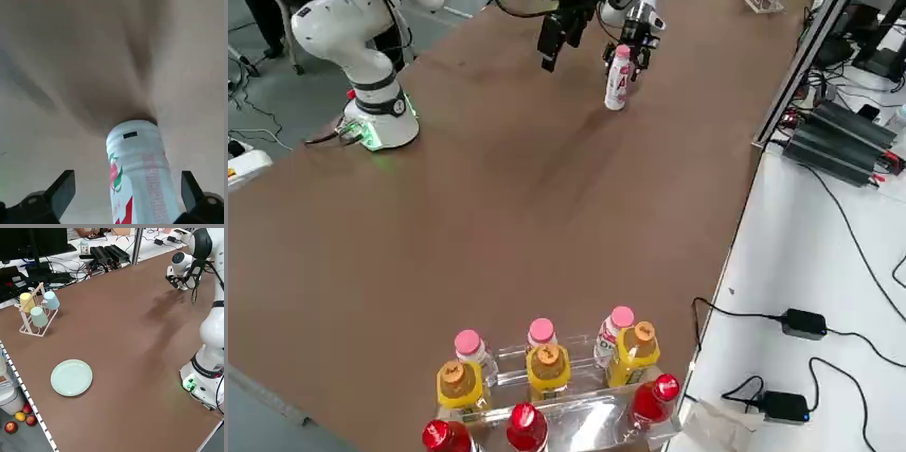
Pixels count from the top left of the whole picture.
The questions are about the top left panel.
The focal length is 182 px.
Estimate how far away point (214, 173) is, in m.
0.413
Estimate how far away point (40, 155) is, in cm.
22.2
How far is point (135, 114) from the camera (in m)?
0.191
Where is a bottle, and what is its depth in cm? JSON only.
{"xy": [141, 177], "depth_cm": 15.8}
